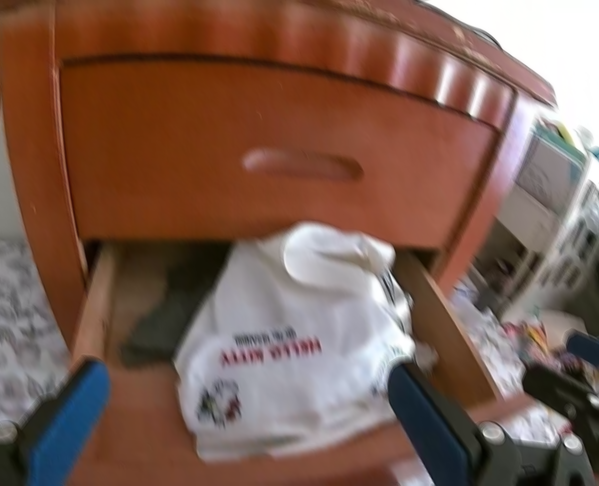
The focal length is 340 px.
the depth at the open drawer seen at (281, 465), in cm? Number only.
14.6
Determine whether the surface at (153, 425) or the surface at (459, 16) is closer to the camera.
surface at (459, 16)
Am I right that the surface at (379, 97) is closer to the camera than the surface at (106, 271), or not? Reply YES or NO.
YES
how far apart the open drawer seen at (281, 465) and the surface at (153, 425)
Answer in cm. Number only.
13.9
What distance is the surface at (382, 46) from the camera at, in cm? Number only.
21.1
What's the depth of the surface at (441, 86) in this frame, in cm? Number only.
24.2
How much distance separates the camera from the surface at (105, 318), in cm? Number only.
26.7
